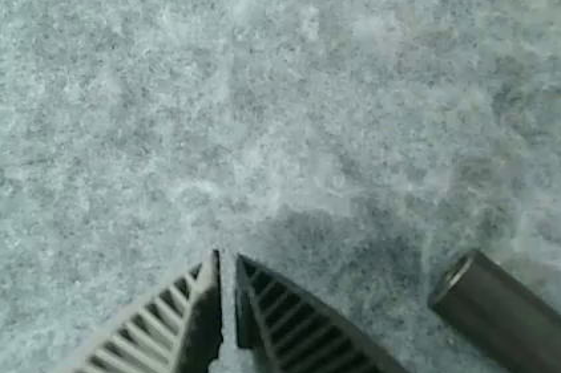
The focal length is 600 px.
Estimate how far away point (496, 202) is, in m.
0.14
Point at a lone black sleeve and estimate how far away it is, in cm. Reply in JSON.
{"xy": [511, 323], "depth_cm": 12.5}
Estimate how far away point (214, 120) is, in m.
0.15
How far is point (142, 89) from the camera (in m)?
0.15
